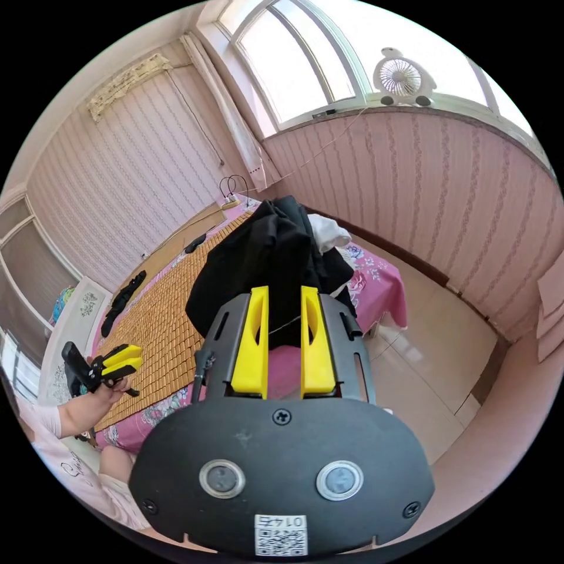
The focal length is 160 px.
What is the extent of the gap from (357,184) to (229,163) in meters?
1.541

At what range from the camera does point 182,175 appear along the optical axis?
4.547 ft

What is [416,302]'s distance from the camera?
0.768 m

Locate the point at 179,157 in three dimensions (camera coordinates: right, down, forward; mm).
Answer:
(-1130, -1415, 1247)

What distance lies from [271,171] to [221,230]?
121.0cm

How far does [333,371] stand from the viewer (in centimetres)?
6.3

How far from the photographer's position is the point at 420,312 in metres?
0.727

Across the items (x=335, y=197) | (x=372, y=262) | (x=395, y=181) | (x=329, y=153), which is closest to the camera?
(x=372, y=262)

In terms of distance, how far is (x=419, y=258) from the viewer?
800 millimetres

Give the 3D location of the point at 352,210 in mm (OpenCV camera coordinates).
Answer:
(527, -579, 1100)

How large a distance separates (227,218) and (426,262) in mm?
1394

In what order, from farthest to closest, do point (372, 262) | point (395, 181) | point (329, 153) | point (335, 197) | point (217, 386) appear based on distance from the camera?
1. point (335, 197)
2. point (329, 153)
3. point (395, 181)
4. point (372, 262)
5. point (217, 386)

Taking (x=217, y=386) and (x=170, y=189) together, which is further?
(x=170, y=189)

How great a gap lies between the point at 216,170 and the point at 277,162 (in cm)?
72.0

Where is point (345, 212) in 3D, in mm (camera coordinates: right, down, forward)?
(503, -601, 1186)

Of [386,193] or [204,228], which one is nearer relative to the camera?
[386,193]

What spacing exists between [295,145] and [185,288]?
1359 millimetres

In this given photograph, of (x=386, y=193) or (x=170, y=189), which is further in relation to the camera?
(x=170, y=189)

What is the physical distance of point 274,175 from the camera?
1.705 m

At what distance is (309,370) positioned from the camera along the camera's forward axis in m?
0.063

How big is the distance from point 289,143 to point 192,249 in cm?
119.4

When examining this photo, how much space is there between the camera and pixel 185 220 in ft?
5.662

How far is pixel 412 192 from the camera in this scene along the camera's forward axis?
1.894 feet
